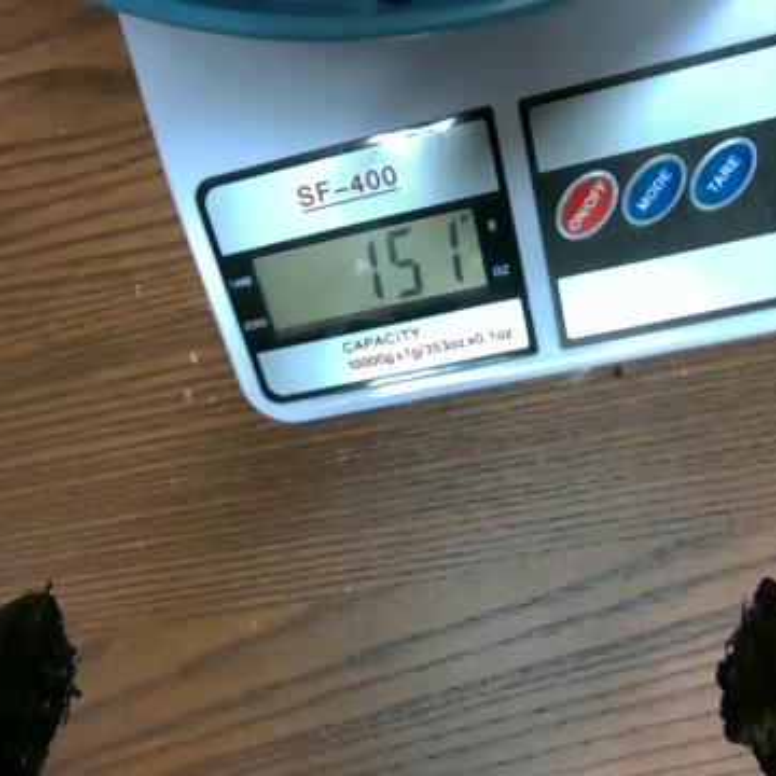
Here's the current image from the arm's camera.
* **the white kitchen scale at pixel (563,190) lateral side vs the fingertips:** right
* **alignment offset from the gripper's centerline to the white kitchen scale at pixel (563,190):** right 0.033 m and up 0.044 m
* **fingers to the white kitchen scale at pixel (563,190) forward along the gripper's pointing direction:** 0.084 m
